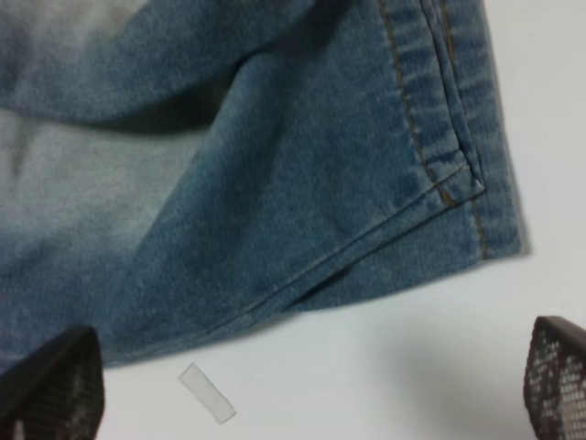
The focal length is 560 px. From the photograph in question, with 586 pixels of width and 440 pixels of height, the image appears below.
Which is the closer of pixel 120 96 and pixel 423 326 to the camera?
pixel 120 96

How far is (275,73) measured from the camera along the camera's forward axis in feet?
0.72

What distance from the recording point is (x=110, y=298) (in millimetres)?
233

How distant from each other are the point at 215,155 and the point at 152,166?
0.139ft

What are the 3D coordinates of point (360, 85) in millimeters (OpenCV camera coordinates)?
(27, -56, 231)

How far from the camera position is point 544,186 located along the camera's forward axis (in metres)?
0.24

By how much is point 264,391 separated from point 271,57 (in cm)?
14.3

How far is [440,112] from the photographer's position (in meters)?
0.23

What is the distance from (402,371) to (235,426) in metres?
0.08

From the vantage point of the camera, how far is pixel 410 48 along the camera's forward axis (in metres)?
0.23

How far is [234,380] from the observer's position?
24.9 cm

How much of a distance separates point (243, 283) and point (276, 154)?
2.18 inches

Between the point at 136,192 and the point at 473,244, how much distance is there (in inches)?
5.76

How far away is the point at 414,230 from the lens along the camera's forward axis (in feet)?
0.78

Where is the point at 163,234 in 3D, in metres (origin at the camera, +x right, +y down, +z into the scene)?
(-0.052, 0.005, 0.220)

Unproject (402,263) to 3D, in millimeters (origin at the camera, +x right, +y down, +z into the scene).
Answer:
(46, 18, 238)

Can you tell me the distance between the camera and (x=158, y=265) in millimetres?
218

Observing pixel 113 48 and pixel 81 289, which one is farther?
pixel 81 289

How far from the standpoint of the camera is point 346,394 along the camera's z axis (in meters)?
0.25

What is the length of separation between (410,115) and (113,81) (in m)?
0.12
